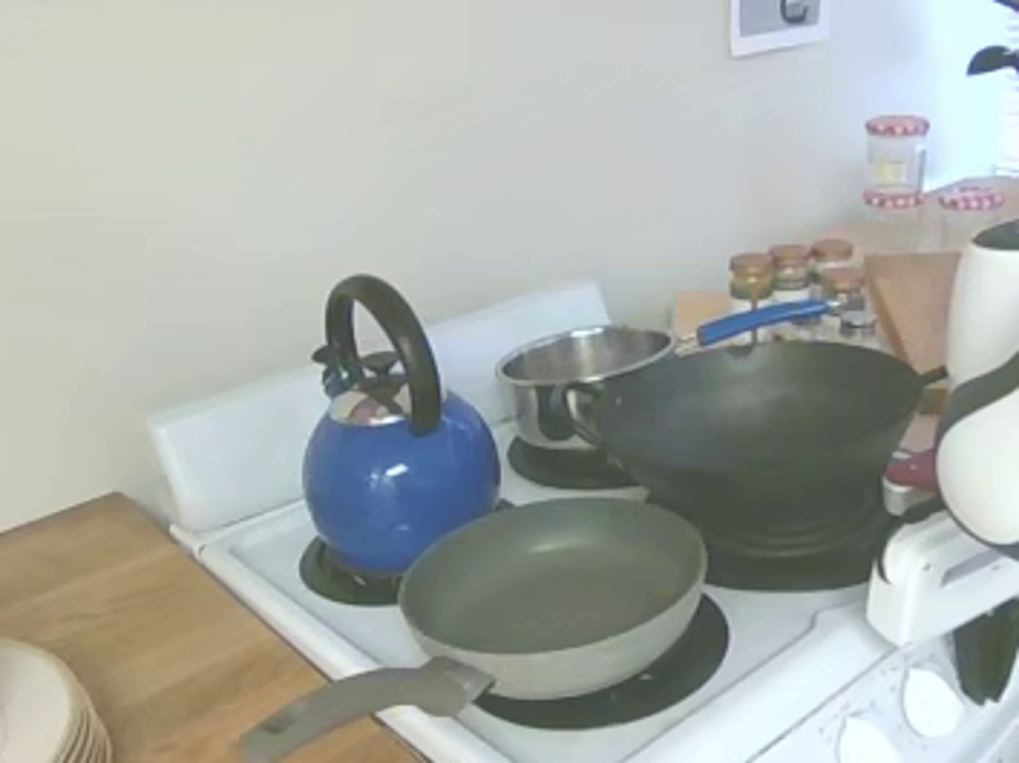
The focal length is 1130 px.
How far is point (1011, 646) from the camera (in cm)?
77.2
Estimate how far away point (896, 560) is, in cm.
68.2
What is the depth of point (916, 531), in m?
0.682
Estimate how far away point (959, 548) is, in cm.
68.6
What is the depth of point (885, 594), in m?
0.694
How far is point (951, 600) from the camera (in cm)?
70.2
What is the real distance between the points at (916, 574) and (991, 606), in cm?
9.9
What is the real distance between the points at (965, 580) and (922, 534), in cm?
4.9
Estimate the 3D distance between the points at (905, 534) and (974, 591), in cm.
7.4
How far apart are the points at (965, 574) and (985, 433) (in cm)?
19.1
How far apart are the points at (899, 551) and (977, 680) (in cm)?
16.4
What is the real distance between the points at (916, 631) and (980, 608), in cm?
5.5
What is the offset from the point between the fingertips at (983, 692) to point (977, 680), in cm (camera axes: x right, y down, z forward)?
-1.0, -1.3, -1.8
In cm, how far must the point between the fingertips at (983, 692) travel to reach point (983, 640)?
6.8
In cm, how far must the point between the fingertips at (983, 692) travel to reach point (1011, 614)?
7.6
